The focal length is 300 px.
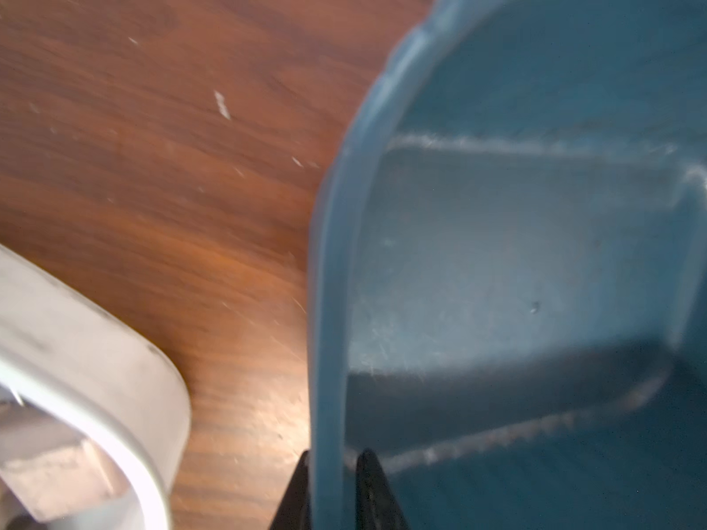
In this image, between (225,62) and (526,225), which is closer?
(225,62)

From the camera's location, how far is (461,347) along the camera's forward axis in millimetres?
143

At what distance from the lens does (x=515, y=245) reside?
13.8cm

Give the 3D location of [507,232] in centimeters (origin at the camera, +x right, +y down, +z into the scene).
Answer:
(6.6, -1.3, 13.5)

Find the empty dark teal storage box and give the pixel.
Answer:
[324, 275]

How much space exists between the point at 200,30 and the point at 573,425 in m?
0.247

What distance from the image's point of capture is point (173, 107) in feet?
0.372

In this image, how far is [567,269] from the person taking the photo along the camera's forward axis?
0.148 meters

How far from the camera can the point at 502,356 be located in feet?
0.491

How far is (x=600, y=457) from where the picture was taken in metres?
0.157

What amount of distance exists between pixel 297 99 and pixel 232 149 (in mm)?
33

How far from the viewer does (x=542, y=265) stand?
14.4 cm

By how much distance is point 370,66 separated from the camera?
0.416 feet

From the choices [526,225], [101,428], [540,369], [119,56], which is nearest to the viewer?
[101,428]

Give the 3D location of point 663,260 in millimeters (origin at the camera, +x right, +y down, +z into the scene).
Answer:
(156, -2, 161)

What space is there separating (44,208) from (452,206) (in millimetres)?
163

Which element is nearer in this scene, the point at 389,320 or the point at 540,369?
the point at 389,320
